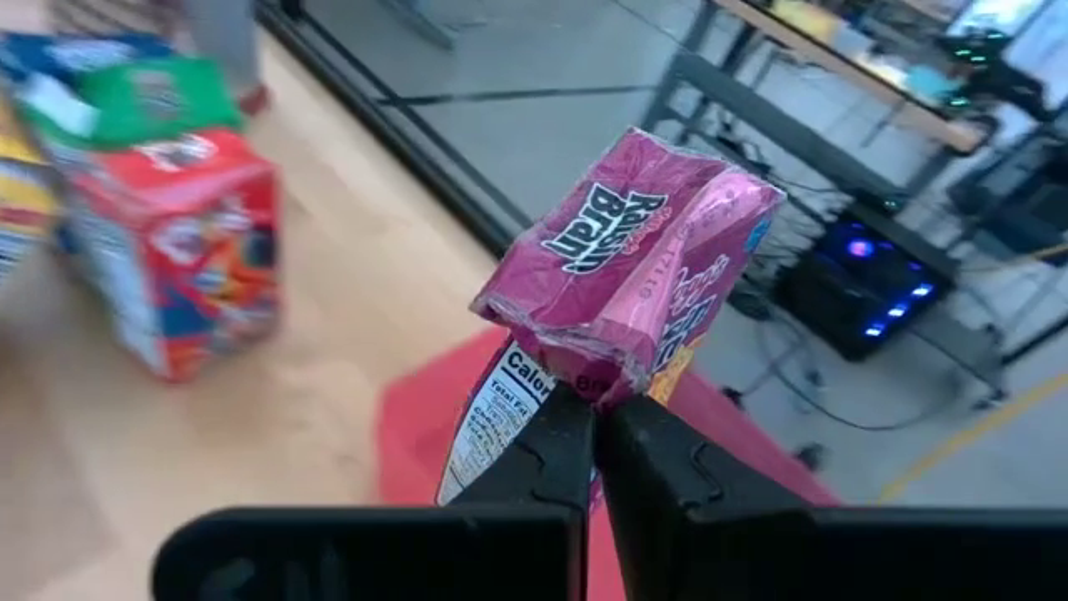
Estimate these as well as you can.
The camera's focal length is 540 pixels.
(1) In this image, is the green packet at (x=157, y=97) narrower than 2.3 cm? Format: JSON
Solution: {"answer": false}
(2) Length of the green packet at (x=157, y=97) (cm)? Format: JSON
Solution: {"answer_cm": 5.6}
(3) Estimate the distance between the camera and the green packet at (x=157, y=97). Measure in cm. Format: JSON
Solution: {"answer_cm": 24.7}
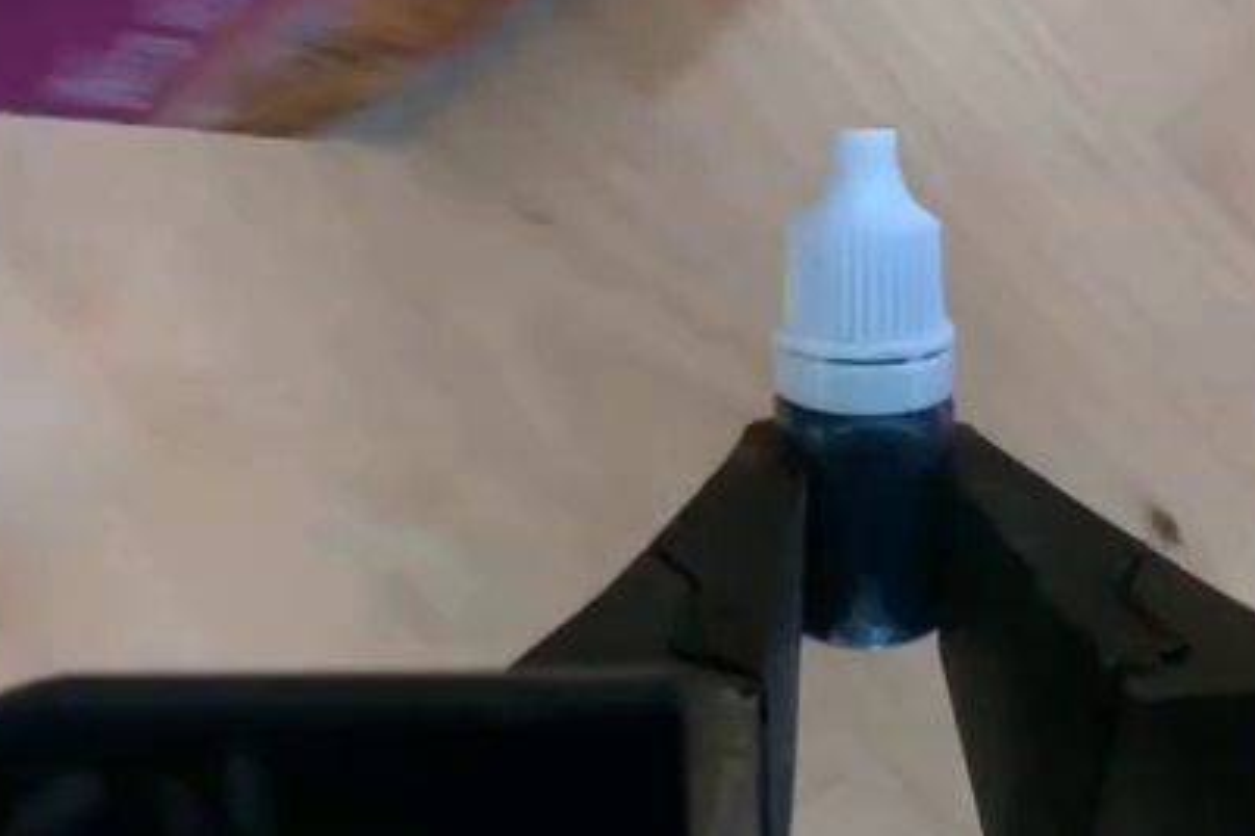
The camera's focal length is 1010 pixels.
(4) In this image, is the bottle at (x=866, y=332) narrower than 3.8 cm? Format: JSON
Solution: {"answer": true}
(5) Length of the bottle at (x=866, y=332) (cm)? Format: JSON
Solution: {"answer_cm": 4.9}
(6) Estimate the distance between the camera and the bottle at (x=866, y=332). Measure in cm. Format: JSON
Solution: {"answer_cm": 9.4}
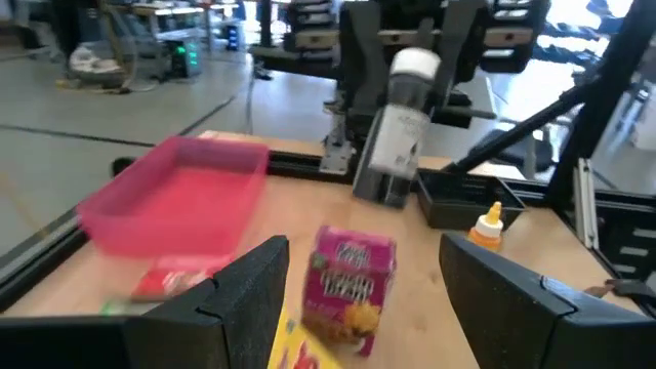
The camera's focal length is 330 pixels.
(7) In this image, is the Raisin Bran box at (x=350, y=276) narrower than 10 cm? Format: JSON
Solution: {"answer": true}
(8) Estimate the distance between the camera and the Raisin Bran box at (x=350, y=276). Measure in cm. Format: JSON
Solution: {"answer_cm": 28.6}
